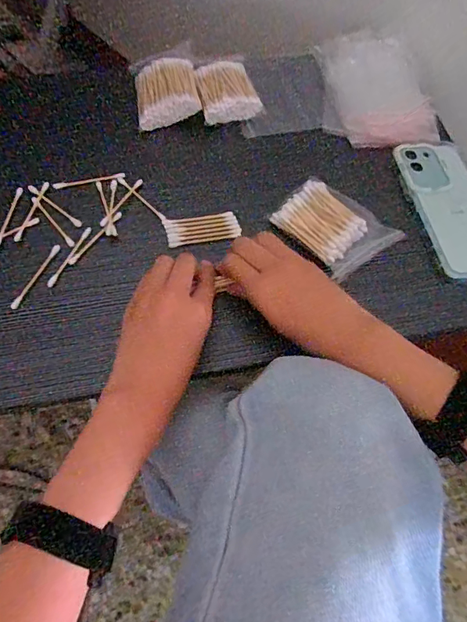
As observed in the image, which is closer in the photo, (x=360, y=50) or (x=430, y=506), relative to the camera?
(x=430, y=506)

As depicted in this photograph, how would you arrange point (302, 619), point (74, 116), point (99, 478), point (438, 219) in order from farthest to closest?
point (74, 116) > point (438, 219) > point (99, 478) > point (302, 619)

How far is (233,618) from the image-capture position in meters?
0.27

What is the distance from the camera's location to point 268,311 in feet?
1.15

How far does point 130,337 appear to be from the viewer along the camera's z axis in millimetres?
323

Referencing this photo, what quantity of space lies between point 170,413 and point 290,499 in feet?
0.34

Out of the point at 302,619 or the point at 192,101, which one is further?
the point at 192,101

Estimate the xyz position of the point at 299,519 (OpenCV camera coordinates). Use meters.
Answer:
(0.040, 0.126, 0.266)

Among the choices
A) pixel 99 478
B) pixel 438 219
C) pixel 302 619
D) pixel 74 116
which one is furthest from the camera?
pixel 74 116

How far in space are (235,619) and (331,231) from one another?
314mm

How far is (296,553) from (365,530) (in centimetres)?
4.3

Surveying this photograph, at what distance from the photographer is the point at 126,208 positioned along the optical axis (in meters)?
0.42

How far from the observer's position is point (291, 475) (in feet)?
0.90

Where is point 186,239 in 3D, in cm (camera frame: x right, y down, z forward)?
(-4.5, -6.7, 41.4)

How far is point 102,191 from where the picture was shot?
0.43 meters

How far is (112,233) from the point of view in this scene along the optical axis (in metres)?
0.41

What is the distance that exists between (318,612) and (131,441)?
15.1cm

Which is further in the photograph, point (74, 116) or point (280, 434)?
point (74, 116)

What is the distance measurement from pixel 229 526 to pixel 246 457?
0.04 metres

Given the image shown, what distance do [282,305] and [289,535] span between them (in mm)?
163

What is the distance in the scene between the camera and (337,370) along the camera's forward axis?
30.9cm

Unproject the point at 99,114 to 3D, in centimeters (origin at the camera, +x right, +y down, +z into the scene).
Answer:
(-15.8, -23.3, 52.0)

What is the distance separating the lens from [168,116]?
459 millimetres
